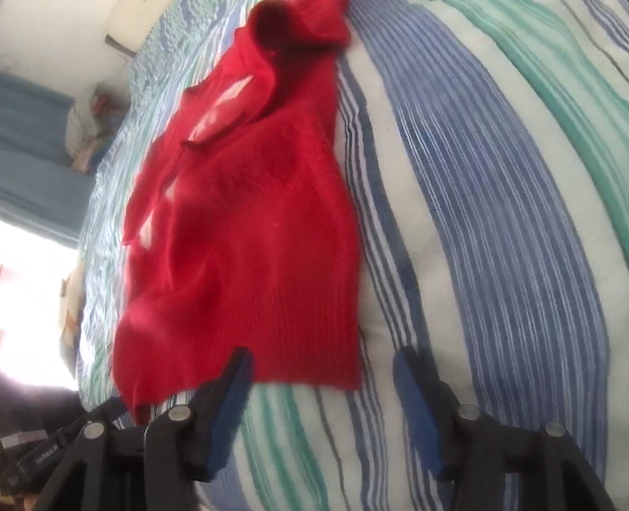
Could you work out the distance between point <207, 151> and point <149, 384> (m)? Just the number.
0.193
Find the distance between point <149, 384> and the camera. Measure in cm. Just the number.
21.5
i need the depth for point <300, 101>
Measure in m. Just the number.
0.172
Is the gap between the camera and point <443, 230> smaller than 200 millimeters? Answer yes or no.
yes
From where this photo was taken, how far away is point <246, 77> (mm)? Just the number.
264
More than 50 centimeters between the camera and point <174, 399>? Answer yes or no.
no
